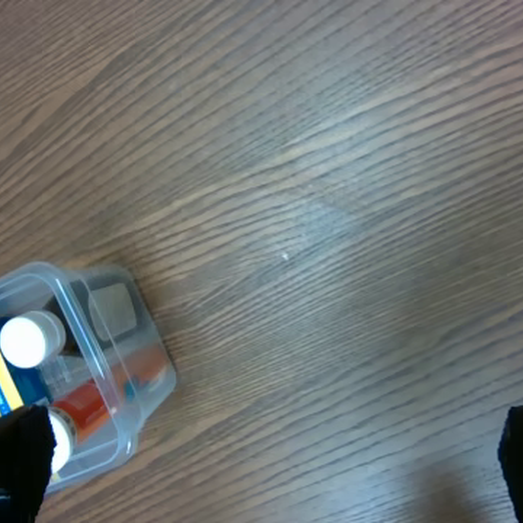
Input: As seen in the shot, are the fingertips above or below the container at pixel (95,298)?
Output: below
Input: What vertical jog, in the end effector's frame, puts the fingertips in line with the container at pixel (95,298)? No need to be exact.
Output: 8 centimeters down
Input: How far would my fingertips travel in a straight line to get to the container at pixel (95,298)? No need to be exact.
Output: 24 centimeters
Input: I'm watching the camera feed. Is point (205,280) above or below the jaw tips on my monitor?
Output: above
